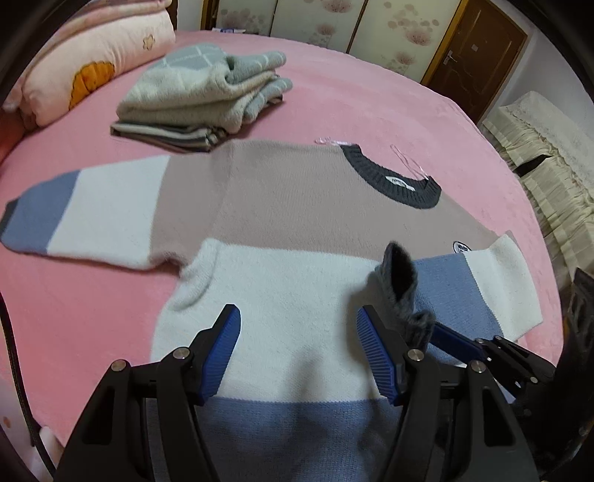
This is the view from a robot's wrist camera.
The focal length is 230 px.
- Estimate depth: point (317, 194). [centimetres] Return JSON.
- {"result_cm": 22.3}
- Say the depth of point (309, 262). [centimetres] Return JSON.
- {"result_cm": 18.6}
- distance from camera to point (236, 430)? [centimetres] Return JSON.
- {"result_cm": 11.4}
